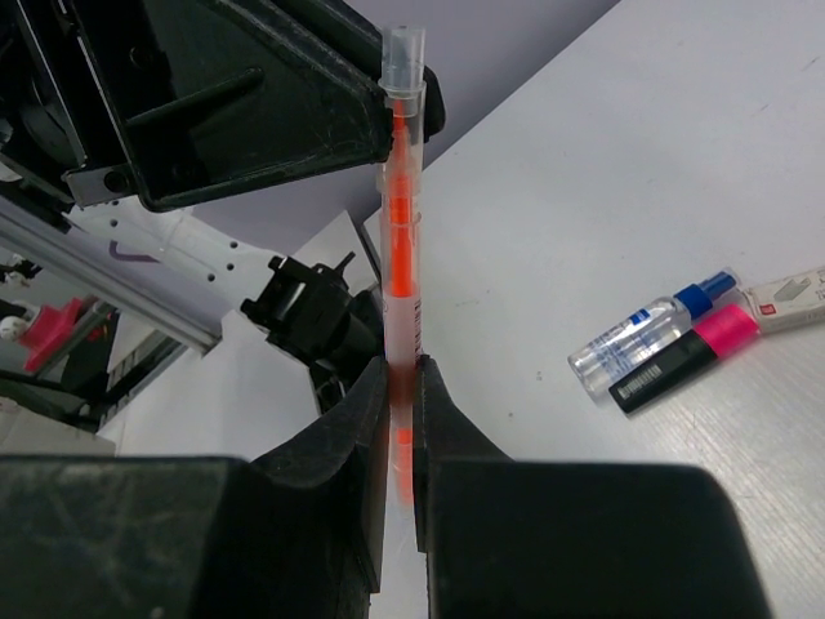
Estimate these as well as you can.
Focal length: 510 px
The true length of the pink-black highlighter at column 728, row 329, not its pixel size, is 10.5 cm.
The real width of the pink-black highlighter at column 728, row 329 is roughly 2.5 cm.
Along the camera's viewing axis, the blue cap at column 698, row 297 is 35.5 cm out.
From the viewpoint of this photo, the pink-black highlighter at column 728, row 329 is 33.9 cm away.
